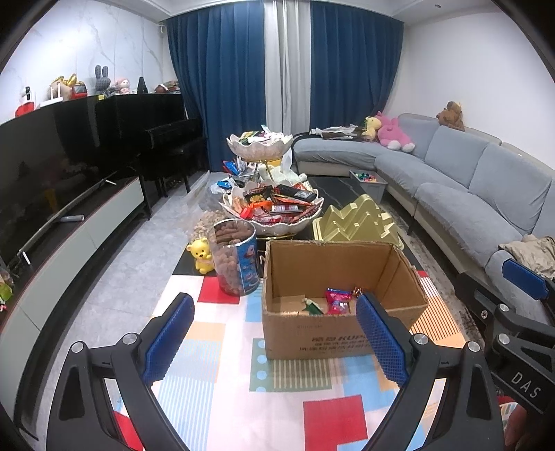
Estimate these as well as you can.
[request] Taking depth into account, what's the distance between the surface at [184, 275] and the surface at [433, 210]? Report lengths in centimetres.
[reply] 123 cm
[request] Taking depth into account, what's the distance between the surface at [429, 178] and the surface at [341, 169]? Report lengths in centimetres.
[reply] 84 cm
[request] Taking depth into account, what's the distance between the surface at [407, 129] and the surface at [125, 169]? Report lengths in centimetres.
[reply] 291 cm
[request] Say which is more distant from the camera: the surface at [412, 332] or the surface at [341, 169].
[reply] the surface at [341, 169]
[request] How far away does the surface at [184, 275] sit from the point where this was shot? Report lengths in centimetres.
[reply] 50 cm
